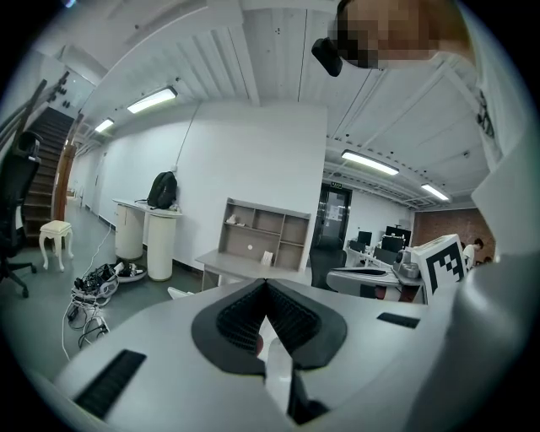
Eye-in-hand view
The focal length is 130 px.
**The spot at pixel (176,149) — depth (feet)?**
5.1

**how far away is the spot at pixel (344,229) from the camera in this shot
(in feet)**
12.5

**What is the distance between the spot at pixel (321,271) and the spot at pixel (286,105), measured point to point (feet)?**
7.3

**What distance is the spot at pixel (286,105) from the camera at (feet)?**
4.7

